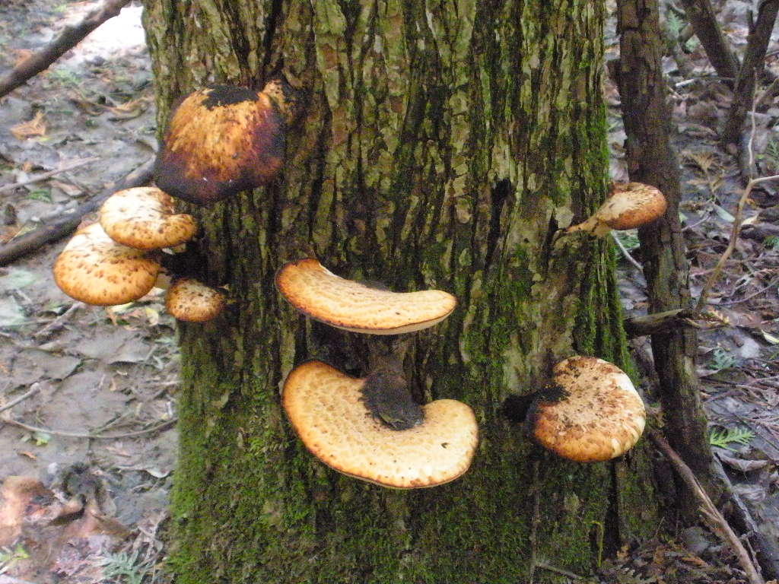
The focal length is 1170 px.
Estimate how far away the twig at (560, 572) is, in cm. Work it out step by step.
Edges: (538, 563), (579, 580)
Real size ≈ 5.5 cm
Apparent size = sqrt((579 - 538)^2 + (580 - 563)^2) = 44 px
Distance from the camera = focal length * real size / apparent size = 1170 * 5.5 / 44 = 146.2 cm
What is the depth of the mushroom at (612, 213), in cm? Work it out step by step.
Edges: (565, 229), (666, 210)
Real size ≈ 10.6 cm
Apparent size = sqrt((666 - 565)^2 + (229 - 210)^2) = 103 px
Distance from the camera = focal length * real size / apparent size = 1170 * 10.6 / 103 = 120.4 cm
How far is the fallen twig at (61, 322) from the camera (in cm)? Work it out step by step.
Edges: (37, 339), (82, 303)
Real size ≈ 9.7 cm
Apparent size = sqrt((82 - 37)^2 + (339 - 303)^2) = 58 px
Distance from the camera = focal length * real size / apparent size = 1170 * 9.7 / 58 = 195.7 cm
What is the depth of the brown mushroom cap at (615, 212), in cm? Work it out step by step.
Edges: (565, 229), (666, 209)
Real size ≈ 10.6 cm
Apparent size = sqrt((666 - 565)^2 + (229 - 209)^2) = 103 px
Distance from the camera = focal length * real size / apparent size = 1170 * 10.6 / 103 = 120.4 cm
